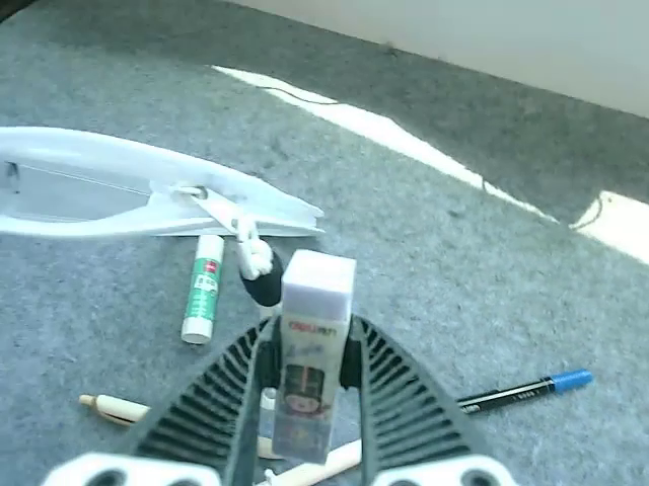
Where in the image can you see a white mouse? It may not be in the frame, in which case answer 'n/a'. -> n/a
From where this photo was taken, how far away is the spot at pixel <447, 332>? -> 31.3 centimetres
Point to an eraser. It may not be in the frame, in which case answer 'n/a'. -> <315, 305>
